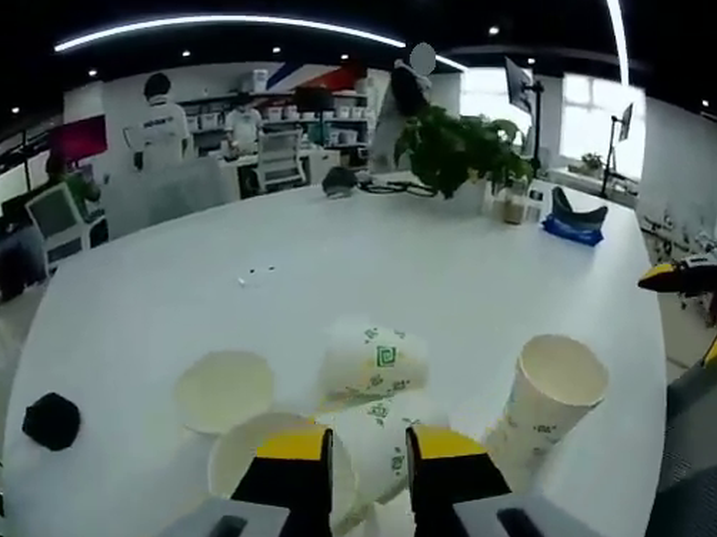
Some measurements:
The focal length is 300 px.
Distance of the round white table at x=332, y=259 from the lens? -> 0.538 metres
What's the depth of the point at x=379, y=243 in this frame? -> 0.600 metres
The potted plant at x=463, y=144 and the point at x=162, y=486: which one is nearer to the camera? -> The point at x=162, y=486
Can you tell how far the point at x=383, y=209 is from the camera? -> 0.837 metres
Where along the depth axis is the point at x=580, y=489, counting from the camera? -> 0.142 metres
Pick the nearer of the point at x=567, y=204 and the point at x=464, y=374. -> The point at x=464, y=374
What depth does the camera see the point at x=350, y=89 at? -> 5.598 metres
How far are the point at x=162, y=486 and the round white table at x=332, y=259 from each other? -> 0.440 metres
